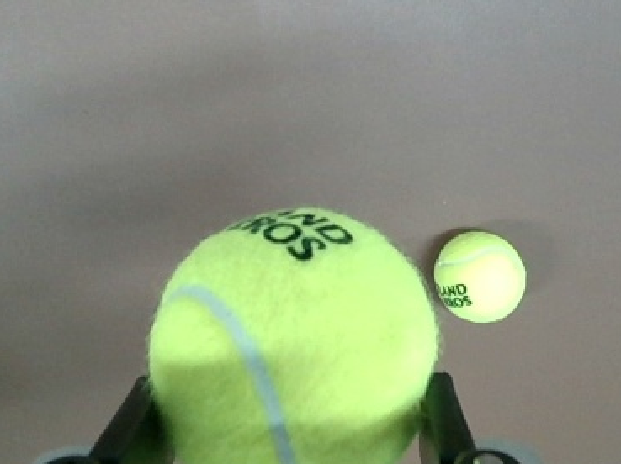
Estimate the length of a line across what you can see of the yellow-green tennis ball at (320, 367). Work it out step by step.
Actual size: about 6.0 cm
Edges: (152, 326), (423, 393)
Size in the image = sqrt((423 - 152)^2 + (393 - 326)^2) = 279 px
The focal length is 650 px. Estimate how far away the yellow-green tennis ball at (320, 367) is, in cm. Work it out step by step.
Depth = focal length * actual size / size in the image = 650 * 6.0 / 279 = 14.0 cm
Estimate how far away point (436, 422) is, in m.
0.131
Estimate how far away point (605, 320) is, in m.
0.535
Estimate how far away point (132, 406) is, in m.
0.138
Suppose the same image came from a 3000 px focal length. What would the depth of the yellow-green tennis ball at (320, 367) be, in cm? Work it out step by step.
Depth = focal length * actual size / size in the image = 3000 * 6.0 / 279 = 64.5 cm
